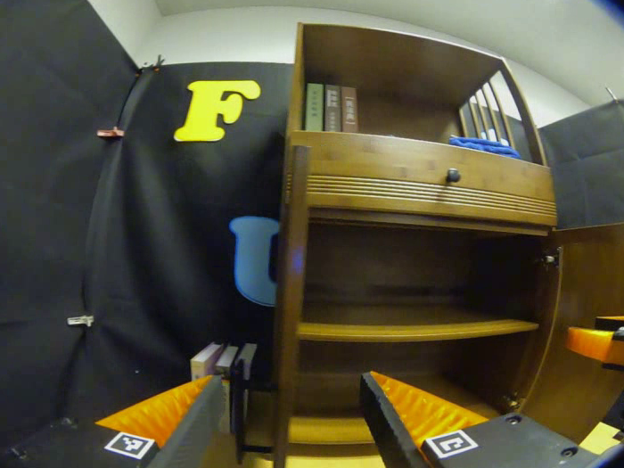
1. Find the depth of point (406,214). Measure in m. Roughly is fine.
0.45
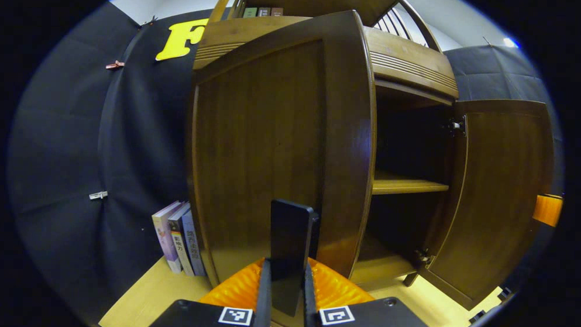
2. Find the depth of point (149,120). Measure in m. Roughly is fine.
0.62
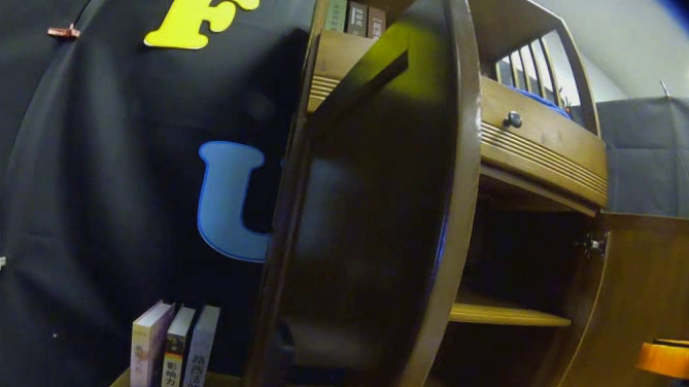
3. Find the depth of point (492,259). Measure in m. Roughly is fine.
0.77
